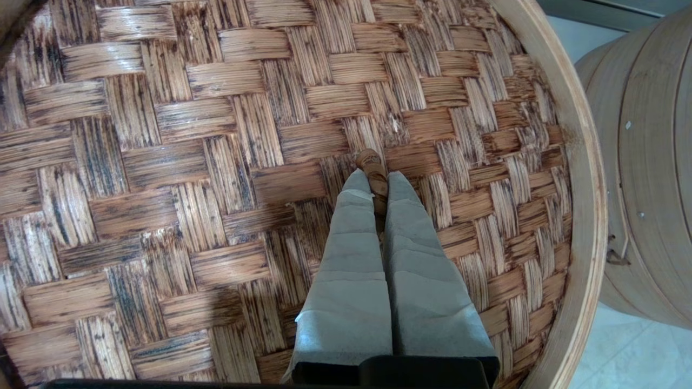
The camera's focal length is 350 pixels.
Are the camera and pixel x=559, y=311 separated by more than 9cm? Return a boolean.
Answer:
true
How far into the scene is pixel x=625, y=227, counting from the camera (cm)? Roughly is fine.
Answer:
22cm
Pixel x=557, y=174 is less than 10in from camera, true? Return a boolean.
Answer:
true
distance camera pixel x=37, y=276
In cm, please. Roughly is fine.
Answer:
11cm
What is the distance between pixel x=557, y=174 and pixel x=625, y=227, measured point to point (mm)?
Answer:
81mm
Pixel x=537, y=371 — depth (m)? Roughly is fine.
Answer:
0.17m
